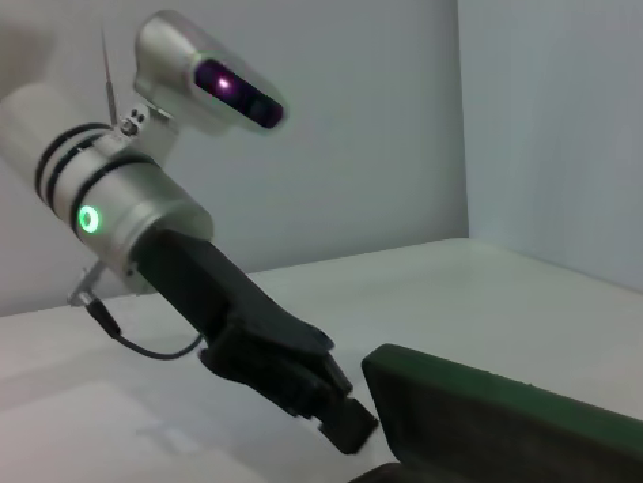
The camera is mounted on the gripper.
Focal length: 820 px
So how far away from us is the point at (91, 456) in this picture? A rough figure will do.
47 centimeters
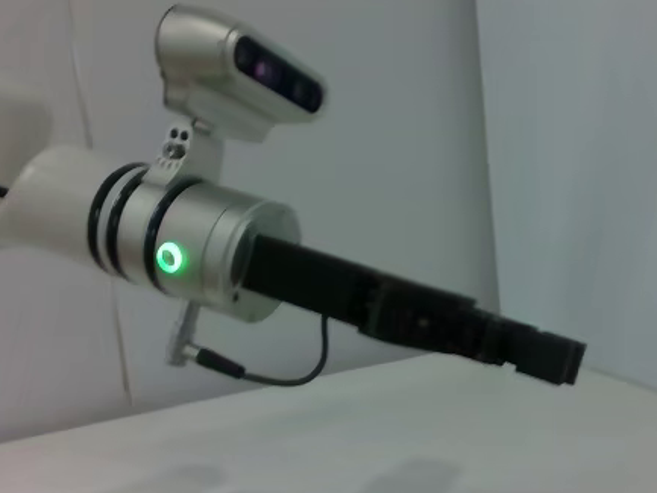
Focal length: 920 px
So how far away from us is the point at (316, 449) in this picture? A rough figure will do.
66 centimeters
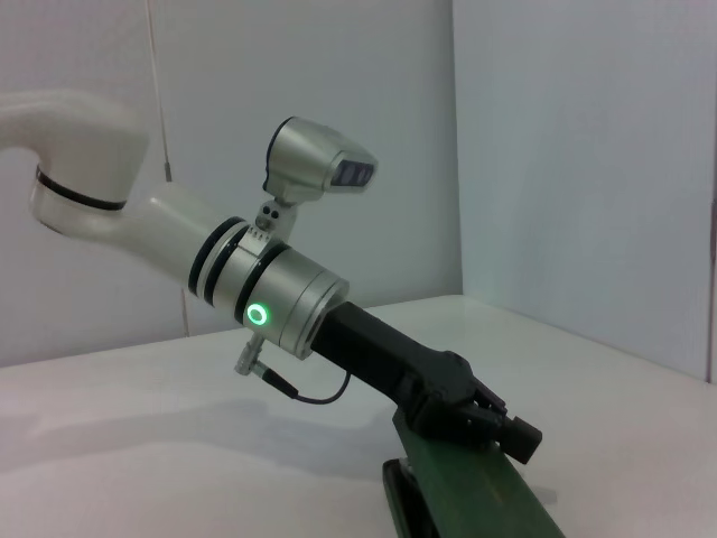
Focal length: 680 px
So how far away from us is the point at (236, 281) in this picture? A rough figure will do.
39 centimeters
